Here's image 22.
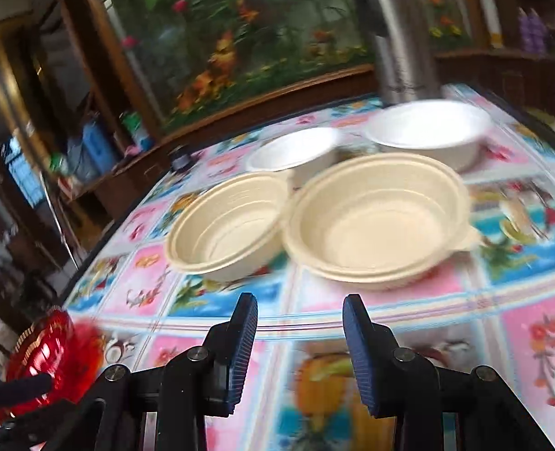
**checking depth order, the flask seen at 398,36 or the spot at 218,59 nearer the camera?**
flask seen at 398,36

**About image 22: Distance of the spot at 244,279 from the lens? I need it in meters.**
0.247

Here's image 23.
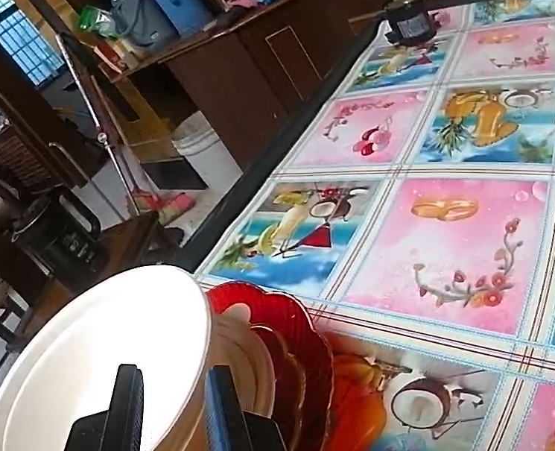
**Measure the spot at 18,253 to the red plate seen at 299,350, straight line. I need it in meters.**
1.154

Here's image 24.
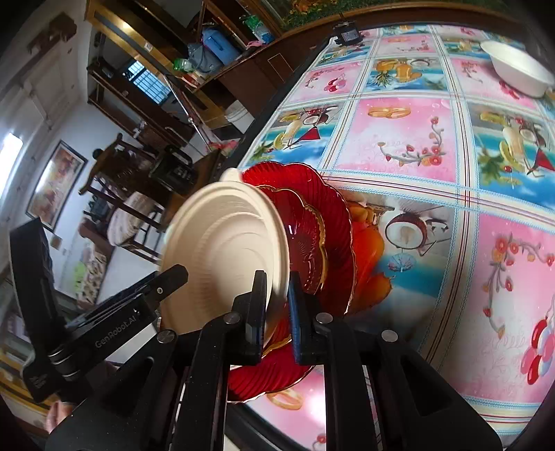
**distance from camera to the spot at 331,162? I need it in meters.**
0.203

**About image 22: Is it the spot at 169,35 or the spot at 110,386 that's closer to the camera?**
spot at 110,386

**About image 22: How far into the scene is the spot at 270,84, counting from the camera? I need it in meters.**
1.170

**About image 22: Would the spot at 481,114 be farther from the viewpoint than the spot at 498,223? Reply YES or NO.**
YES

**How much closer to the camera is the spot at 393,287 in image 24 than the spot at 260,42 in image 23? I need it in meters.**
1.268

